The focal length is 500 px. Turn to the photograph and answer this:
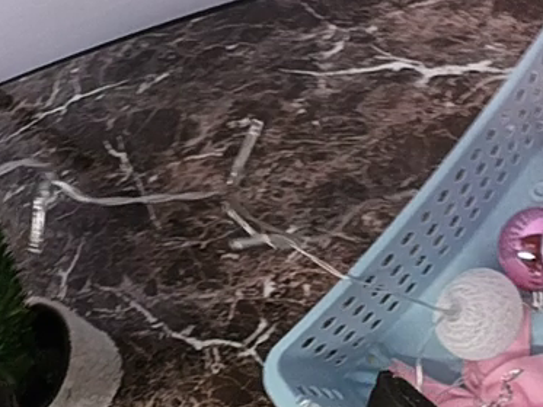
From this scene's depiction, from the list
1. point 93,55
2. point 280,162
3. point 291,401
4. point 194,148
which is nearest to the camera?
point 291,401

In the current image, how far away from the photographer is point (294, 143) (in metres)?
0.416

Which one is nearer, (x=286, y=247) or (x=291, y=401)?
(x=291, y=401)

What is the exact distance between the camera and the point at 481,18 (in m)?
0.375

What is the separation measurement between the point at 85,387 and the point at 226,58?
351 millimetres

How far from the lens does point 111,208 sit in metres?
0.493

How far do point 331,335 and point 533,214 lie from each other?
131mm

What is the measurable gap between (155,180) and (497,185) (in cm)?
31.7

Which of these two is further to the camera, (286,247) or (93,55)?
(93,55)

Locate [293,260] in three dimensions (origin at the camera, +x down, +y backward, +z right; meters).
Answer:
(0.042, -0.368, 0.016)

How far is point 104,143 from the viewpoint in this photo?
0.553 metres

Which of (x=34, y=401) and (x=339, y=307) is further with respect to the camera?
(x=34, y=401)

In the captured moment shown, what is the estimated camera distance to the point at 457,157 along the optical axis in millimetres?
247

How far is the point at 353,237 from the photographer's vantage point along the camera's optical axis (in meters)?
0.353

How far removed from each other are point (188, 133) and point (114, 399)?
0.262 metres

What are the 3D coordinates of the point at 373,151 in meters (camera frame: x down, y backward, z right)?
(-0.038, -0.376, 0.078)

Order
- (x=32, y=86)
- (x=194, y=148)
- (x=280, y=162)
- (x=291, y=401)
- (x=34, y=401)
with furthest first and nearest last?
(x=32, y=86) > (x=194, y=148) > (x=280, y=162) > (x=34, y=401) > (x=291, y=401)

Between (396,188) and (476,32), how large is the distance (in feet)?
0.492

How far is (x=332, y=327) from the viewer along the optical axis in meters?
0.260

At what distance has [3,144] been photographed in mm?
692

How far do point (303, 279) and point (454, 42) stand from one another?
8.84 inches

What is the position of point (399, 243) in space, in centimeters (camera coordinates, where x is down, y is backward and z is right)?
(2.1, -25.5, 6.7)

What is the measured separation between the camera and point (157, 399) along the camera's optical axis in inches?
14.37
